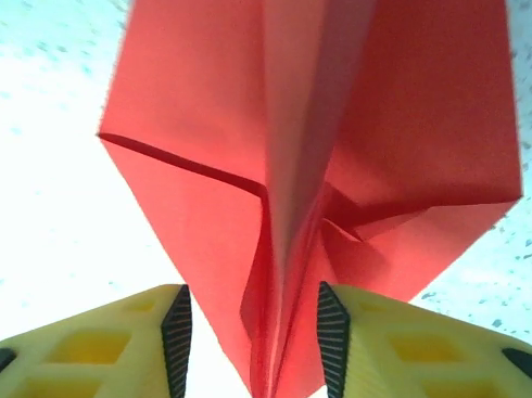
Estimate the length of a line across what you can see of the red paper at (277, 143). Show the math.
Physical size ≈ 12.1 cm
Edges: (104, 143), (516, 143)
Size in pixels = 516 − 104 = 412 px
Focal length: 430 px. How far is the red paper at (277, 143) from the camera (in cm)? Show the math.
Distance = focal length × physical size ÷ size in pixels = 430 × 12.1 ÷ 412 = 12.6 cm
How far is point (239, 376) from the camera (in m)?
0.17
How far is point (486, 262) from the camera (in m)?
0.15
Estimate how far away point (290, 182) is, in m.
0.12
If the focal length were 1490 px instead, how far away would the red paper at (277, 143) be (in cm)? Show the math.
Distance = focal length × physical size ÷ size in pixels = 1490 × 12.1 ÷ 412 = 43.8 cm
